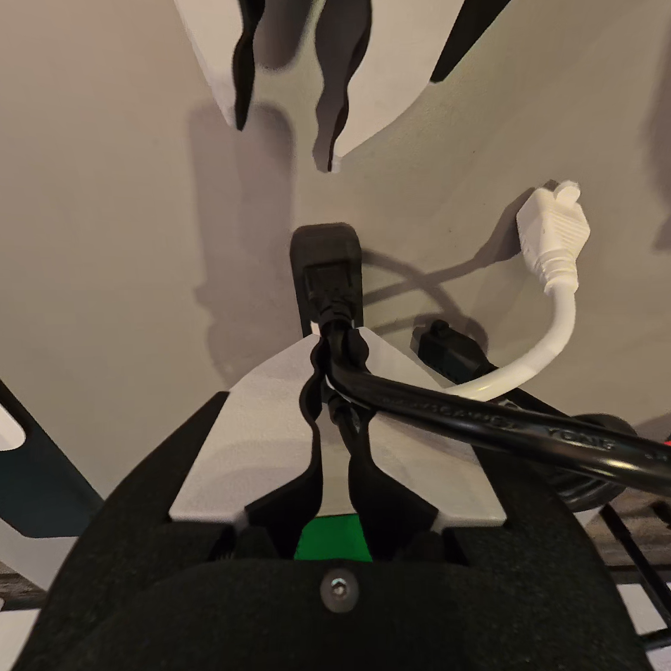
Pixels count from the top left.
the white plug seen at [553, 235] depth from viewpoint:
15.7 cm.
line length the small black power strip seen at [326, 239] to the white plug seen at [553, 235]:
10.9 cm.
dist the surface at [214, 146] to the surface at [334, 71]:
6.6 cm.
the surface at [642, 612] / the surface at [12, 662] distance:
367.4 cm.
the surface at [334, 71] camera distance:
15.8 cm.
the surface at [12, 221] camera depth:
18.9 cm.
the surface at [18, 185] ↔ the surface at [289, 652] distance:
23.8 cm.
